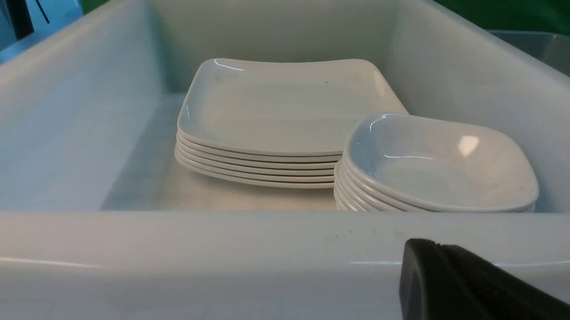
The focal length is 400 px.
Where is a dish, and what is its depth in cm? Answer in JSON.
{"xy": [266, 108], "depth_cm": 46.3}
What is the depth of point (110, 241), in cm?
13.9
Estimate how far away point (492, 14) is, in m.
0.612
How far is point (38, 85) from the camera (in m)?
0.294
